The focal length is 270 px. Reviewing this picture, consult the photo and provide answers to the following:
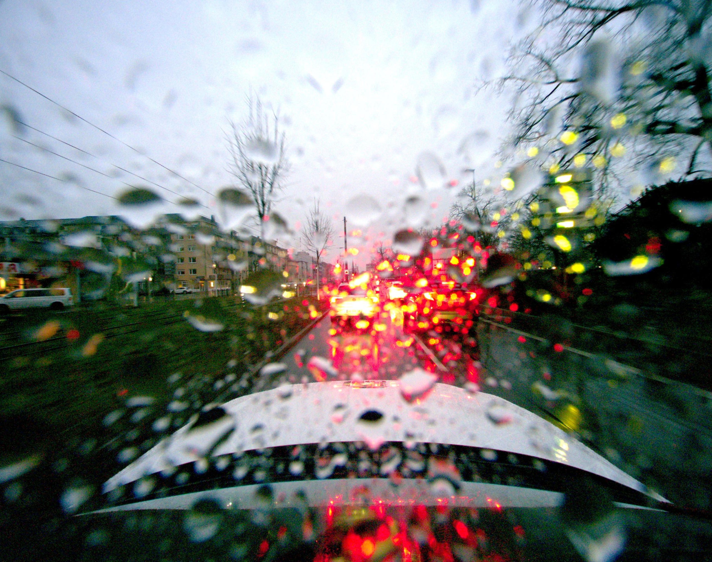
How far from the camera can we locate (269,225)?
8528 millimetres

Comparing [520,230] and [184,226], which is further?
[184,226]

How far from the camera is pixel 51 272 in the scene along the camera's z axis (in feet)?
98.4

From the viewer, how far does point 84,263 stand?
106 ft

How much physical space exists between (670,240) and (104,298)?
59.6 m

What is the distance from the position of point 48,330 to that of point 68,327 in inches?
21.3

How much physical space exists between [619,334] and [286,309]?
12.3m

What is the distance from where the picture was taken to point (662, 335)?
632cm

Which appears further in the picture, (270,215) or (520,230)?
(520,230)

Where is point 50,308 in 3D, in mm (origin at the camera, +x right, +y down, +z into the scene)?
(-27943, 2560, 24004)

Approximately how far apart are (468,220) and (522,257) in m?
7.63

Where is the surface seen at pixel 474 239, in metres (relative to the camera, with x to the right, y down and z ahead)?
(7.56, -2.59, 17.68)

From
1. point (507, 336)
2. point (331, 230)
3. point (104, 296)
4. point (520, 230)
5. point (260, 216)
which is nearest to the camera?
point (507, 336)

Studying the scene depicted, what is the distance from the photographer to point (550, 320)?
9.64m

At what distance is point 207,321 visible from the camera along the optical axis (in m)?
10.3

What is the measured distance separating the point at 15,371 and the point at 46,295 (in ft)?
96.1

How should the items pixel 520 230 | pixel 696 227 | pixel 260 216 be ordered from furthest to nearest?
pixel 696 227, pixel 520 230, pixel 260 216

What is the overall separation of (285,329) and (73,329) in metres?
8.25

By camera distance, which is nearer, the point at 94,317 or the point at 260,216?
the point at 260,216

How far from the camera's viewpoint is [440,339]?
736 centimetres

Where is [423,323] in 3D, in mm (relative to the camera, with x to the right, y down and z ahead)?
(1795, 1232, 7585)

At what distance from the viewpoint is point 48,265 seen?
32605mm

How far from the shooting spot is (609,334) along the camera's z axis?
273 inches
